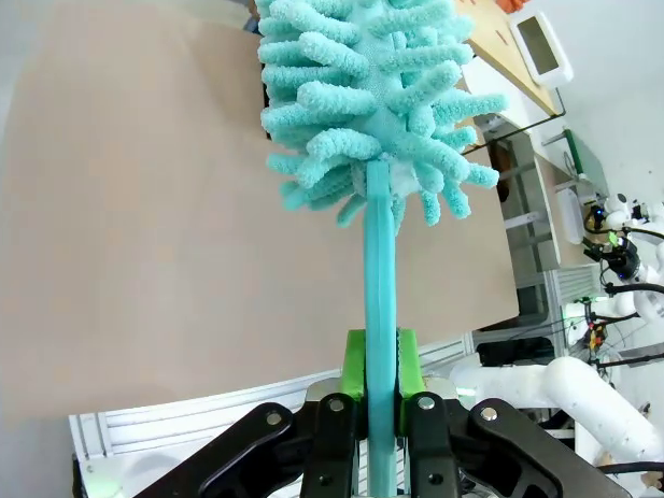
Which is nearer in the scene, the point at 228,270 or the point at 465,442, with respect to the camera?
the point at 465,442

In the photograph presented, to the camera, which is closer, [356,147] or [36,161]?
[356,147]

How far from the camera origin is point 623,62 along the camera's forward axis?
2285mm

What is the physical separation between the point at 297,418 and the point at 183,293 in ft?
1.356

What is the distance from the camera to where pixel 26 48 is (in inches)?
14.55

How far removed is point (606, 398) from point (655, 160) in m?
3.133

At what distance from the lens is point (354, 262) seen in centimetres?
67.6

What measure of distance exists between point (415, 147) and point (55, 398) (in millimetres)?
452

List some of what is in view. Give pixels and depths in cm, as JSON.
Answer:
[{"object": "teal fluffy duster", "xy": [372, 96], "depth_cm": 12.5}]

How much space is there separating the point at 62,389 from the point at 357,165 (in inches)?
16.79

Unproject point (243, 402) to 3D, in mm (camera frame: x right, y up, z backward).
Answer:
(-154, -269, -635)

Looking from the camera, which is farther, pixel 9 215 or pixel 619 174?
pixel 619 174

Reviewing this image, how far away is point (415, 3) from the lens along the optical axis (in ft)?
0.408

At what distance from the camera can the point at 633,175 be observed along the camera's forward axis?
271.2cm

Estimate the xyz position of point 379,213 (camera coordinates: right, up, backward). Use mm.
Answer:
(15, 12, -126)

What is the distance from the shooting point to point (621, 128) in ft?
9.049

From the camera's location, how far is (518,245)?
3.196 meters

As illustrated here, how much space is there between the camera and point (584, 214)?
6.496 ft
